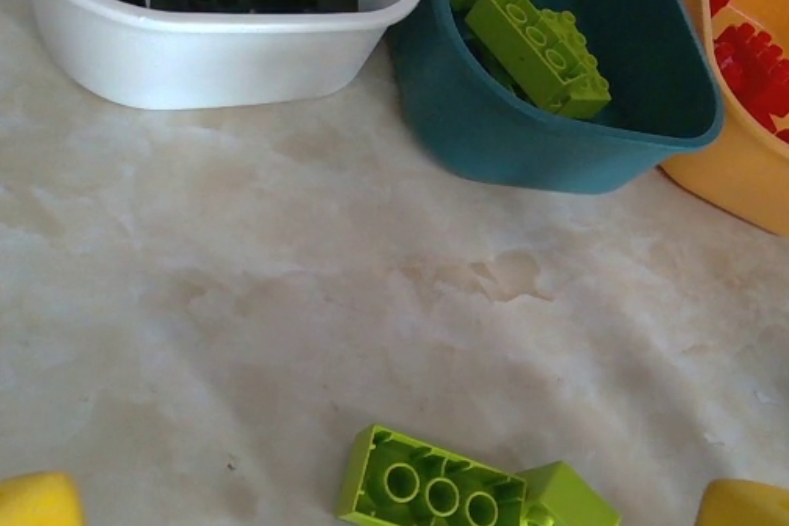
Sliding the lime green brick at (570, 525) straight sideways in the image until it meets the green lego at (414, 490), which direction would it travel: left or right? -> Left
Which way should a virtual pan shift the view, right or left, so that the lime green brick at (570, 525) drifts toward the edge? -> Left
